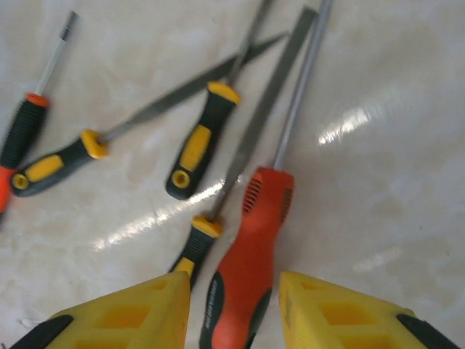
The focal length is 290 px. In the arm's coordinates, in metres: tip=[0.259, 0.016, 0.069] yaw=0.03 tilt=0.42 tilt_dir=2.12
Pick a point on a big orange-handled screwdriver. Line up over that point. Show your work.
Big orange-handled screwdriver: at (240, 291)
Spot straight below the gripper: (252, 246)
Offset right in the image ≈ -0.006 m
Offset up in the image ≈ -0.019 m
Image right, in the arm's axes = (cos(yaw), sin(yaw)) = (cos(0.03), sin(0.03)) = (1.000, 0.030)
Image up, in the arm's axes = (-sin(yaw), cos(yaw)) = (-0.030, 1.000)
Move = offset right × image right + offset up × image up = -0.006 × (1.000, 0.030) + (-0.019) × (-0.030, 1.000) = (-0.005, -0.019) m
Goal = tip + move = (0.259, 0.016) + (-0.005, -0.019) = (0.254, -0.003) m
Distance to move = √((-0.005)² + (-0.019)²) = 0.01965 m
Lined up before moving (within 0.02 m)? 0.01965 < 0.02, so yes
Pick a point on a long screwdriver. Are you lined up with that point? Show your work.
Long screwdriver: at (31, 113)
Spot straight below the gripper: (252, 246)
Offset right in the image ≈ -0.128 m
Offset up in the image ≈ 0.066 m
Image right, in the arm's axes = (cos(yaw), sin(yaw)) = (cos(0.03), sin(0.03)) = (1.000, 0.030)
Image up, in the arm's axes = (-sin(yaw), cos(yaw)) = (-0.030, 1.000)
Move = offset right × image right + offset up × image up = -0.128 × (1.000, 0.030) + 0.066 × (-0.030, 1.000) = (-0.130, 0.062) m
Goal = tip + move = (0.259, 0.016) + (-0.130, 0.062) = (0.129, 0.078) m
Distance to move = √((-0.130)² + 0.062²) = 0.144 m
Lined up (within 0.02 m)? 0.144 ≥ 0.02, so no
